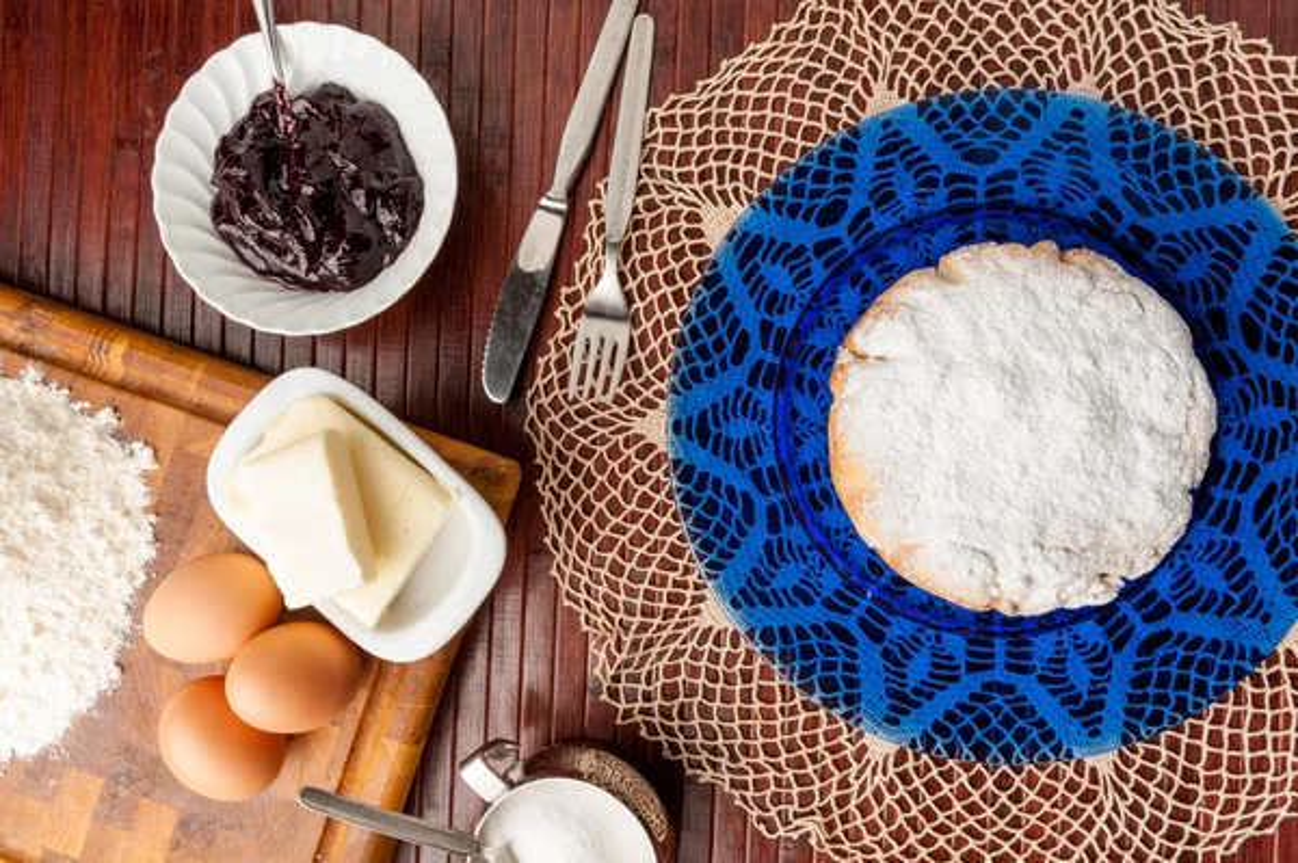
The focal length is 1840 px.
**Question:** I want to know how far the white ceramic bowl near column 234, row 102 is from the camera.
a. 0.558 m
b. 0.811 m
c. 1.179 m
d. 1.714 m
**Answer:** b.

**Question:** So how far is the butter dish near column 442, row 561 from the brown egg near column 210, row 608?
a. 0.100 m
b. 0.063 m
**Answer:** a.

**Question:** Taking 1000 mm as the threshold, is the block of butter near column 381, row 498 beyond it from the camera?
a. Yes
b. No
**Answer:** b.

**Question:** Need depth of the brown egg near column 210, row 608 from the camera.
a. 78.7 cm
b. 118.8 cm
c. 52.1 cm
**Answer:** a.

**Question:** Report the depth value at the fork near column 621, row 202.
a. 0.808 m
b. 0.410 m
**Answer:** a.

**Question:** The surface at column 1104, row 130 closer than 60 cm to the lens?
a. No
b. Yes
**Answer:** a.

